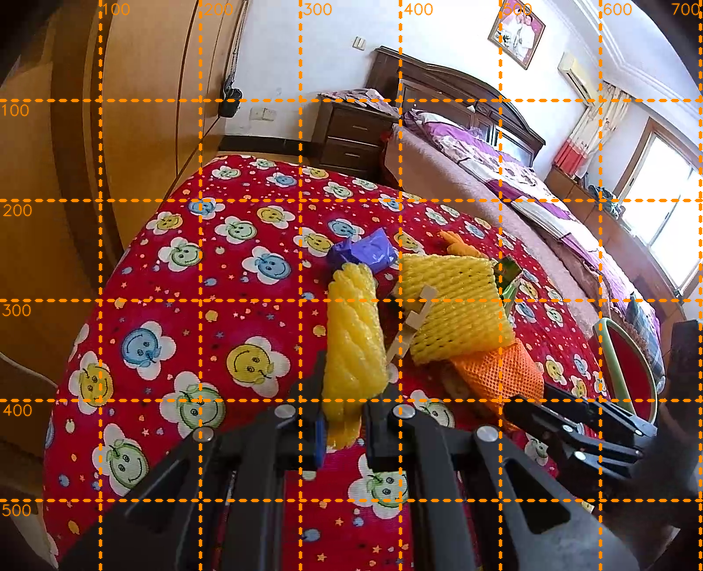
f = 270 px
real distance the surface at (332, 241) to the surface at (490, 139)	244.1 cm
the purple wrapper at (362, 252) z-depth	21.6 cm
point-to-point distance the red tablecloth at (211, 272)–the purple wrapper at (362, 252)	12.0 cm
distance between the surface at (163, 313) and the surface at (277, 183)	21.8 cm
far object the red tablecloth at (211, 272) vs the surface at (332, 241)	The surface at (332, 241)
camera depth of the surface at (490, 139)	187.8 cm
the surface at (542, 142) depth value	206.1 cm
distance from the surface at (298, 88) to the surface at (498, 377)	191.4 cm
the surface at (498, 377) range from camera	15.8 cm
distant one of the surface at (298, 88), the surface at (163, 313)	The surface at (298, 88)
